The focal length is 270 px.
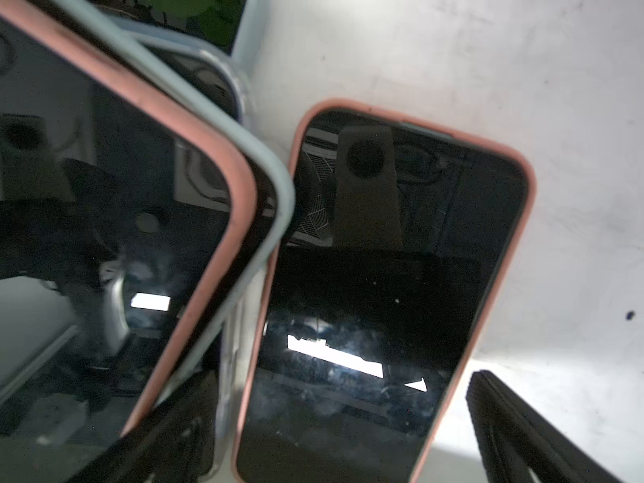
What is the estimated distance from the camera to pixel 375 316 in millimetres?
102

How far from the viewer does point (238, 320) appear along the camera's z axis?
10.8 centimetres

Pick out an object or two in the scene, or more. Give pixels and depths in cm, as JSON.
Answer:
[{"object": "pink-cased phone", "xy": [381, 293], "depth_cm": 9.9}]

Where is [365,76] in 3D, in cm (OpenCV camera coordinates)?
(1.4, -5.0, 8.6)

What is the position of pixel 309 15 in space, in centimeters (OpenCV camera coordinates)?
(-0.4, -6.6, 8.4)

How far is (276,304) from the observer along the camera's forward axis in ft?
0.344

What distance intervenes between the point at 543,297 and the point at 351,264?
73 mm

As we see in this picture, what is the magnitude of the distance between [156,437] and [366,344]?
0.225 feet

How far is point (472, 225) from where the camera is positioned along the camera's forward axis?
0.294ft

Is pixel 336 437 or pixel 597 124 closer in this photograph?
pixel 597 124

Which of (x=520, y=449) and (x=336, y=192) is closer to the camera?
(x=520, y=449)

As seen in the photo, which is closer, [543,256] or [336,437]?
[543,256]

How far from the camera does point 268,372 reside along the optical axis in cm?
11.1

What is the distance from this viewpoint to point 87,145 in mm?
63

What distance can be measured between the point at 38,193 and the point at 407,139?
0.098m

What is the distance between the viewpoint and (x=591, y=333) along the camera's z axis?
99mm

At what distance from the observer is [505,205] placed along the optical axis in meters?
0.087

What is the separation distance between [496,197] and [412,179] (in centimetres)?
2.8
